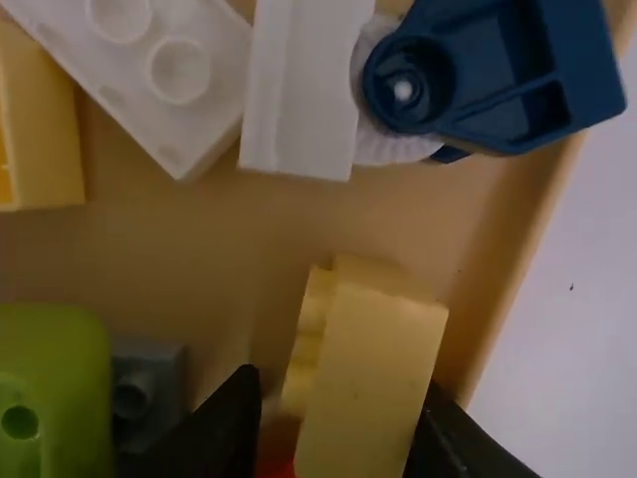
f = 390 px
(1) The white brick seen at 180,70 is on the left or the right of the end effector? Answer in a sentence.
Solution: Relative to the gripper, the white brick seen at 180,70 is on the left.
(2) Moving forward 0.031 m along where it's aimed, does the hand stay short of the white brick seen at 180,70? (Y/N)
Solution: N
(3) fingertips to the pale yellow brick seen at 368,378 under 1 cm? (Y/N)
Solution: N
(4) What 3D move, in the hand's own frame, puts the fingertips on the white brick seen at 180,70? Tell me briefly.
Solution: Move 0.029 m left, 0.070 m up and 0.013 m forward.
